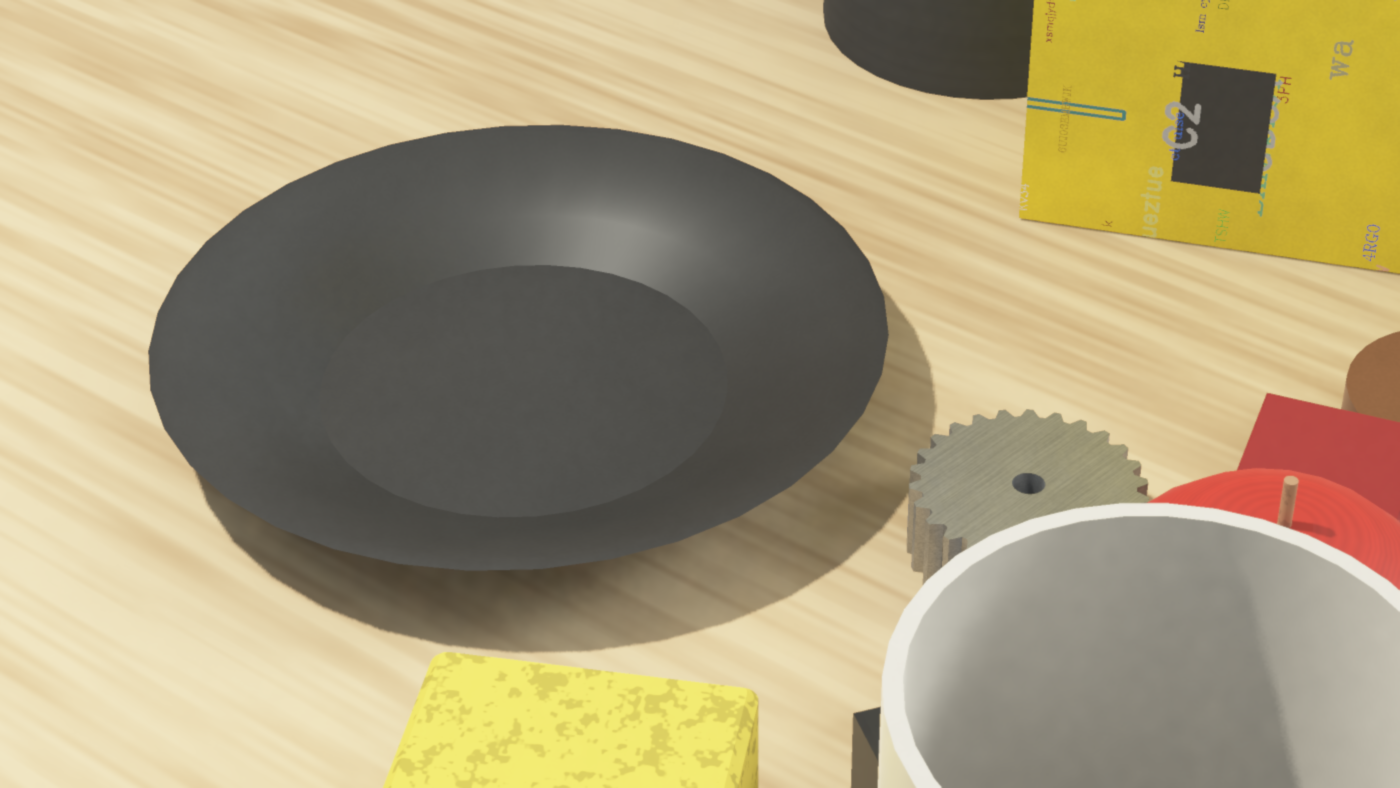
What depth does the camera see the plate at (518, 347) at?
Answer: Roughly 620 mm.
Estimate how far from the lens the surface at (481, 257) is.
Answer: I'd estimate 646 mm.
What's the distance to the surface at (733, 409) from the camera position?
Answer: Maybe 599 mm.
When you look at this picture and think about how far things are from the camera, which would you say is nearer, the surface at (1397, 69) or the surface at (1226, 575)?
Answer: Should be the surface at (1226, 575).
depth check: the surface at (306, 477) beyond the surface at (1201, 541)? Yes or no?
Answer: yes
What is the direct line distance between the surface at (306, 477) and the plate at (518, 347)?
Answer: Looks like 69 mm.
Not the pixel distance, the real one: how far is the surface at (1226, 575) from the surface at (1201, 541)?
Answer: ~7 mm
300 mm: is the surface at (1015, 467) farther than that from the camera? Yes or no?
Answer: yes
